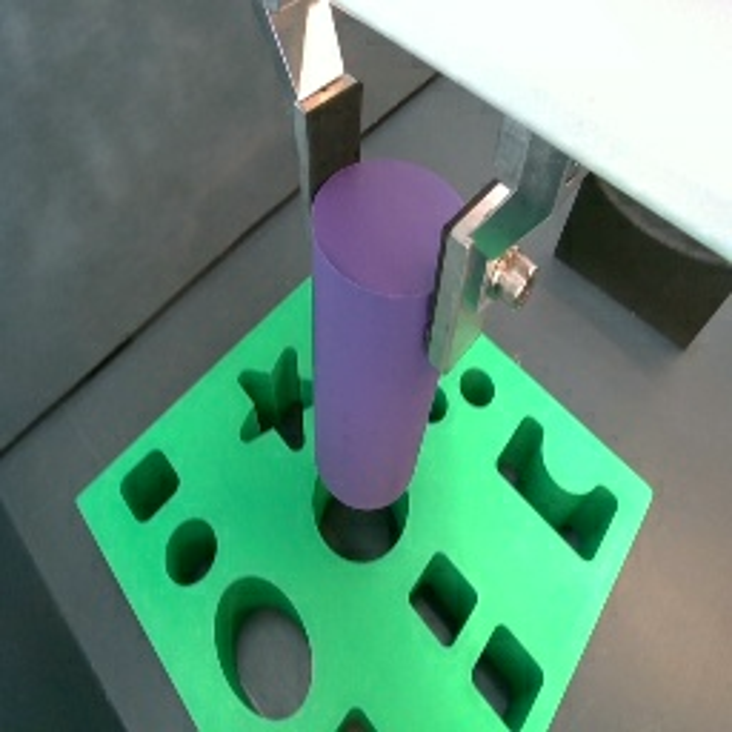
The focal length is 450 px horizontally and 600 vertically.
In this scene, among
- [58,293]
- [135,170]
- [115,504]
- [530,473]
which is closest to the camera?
[115,504]

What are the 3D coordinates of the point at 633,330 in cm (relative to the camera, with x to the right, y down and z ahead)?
(22.7, -2.4, 36.5)

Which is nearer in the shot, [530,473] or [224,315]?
[530,473]

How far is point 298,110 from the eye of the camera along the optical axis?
13.7 cm

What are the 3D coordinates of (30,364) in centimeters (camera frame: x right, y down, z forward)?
(-22.8, -0.2, 30.9)

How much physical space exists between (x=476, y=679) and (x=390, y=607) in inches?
2.94

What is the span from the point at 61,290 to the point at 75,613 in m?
0.167

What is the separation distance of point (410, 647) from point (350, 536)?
8.0cm

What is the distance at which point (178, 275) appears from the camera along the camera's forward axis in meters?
0.363

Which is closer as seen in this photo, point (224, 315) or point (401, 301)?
point (401, 301)

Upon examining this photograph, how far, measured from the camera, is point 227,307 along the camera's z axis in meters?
0.365

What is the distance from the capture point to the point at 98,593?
26.9cm

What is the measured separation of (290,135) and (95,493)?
0.284 metres

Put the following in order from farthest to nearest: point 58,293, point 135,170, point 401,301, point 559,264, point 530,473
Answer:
1. point 559,264
2. point 135,170
3. point 58,293
4. point 530,473
5. point 401,301

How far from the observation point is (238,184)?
38.8cm

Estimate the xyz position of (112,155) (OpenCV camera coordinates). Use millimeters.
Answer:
(-183, -120, 332)

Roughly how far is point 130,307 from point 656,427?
402mm

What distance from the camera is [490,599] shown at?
22.5cm

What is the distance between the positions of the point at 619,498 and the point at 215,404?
0.236 m

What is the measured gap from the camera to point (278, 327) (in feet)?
0.967

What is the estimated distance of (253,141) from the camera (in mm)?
393

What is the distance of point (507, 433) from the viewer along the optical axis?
265mm
